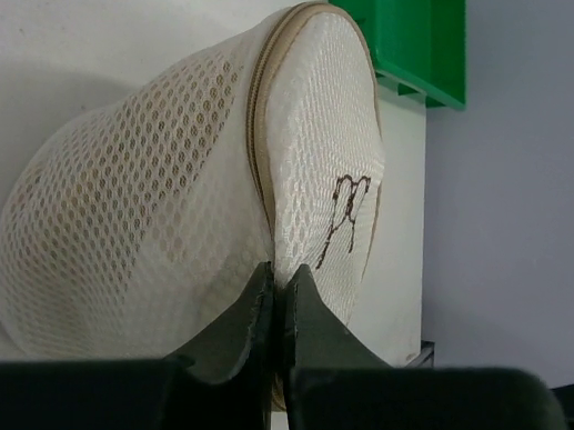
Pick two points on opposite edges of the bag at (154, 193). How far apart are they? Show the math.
True span: about 16.8 cm
Edges: (0, 220), (383, 153)
Span in pixels = sqrt((383 - 0)^2 + (220 - 153)^2) = 389 px
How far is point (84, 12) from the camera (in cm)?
23.3
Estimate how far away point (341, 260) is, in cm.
17.2
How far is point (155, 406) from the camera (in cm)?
3.2
